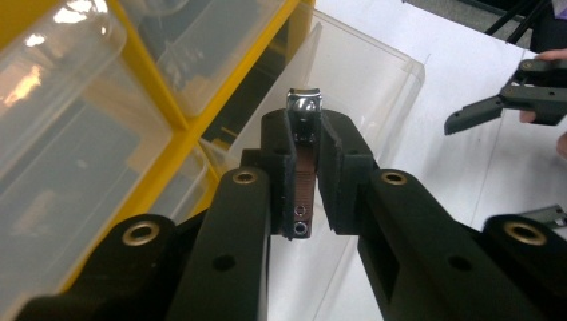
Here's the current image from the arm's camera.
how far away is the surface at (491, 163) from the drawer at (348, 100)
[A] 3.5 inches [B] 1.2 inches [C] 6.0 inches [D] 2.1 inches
C

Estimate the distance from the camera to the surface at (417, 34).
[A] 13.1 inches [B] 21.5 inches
A

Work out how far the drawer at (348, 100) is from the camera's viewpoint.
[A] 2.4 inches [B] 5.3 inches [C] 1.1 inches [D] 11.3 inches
D

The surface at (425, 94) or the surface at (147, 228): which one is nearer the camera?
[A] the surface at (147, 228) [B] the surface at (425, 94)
A

